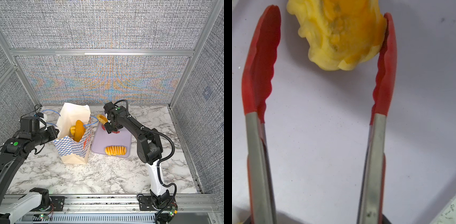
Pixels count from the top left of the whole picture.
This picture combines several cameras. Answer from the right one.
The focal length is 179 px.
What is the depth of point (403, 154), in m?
0.186
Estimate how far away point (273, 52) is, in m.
0.119
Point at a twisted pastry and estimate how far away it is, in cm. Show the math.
Position in the image: (335, 24)
Edges: (297, 20), (385, 20)
Apparent span = 385 - 297 = 88 px
True span ≈ 6.4 cm
Depth = focal length * true span / apparent span = 179 * 6.4 / 88 = 13.0 cm
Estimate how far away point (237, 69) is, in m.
0.167
